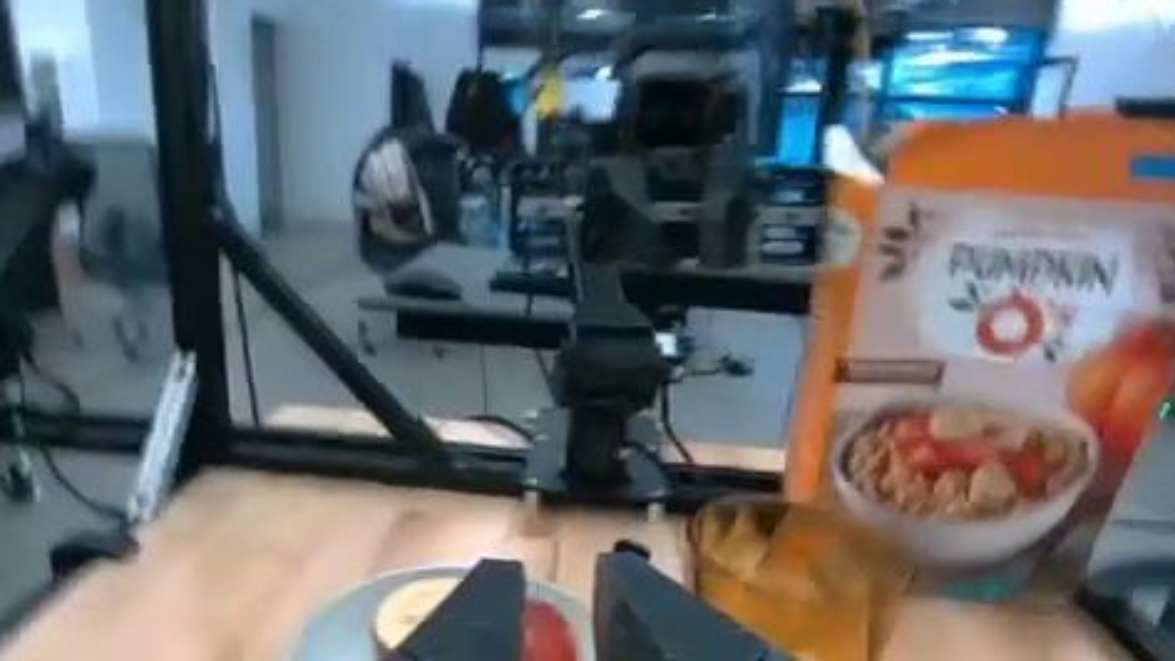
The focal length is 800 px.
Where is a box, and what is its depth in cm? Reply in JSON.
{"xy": [1019, 284], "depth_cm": 50.0}
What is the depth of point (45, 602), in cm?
53.7
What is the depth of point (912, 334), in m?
0.524
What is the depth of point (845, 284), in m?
0.524
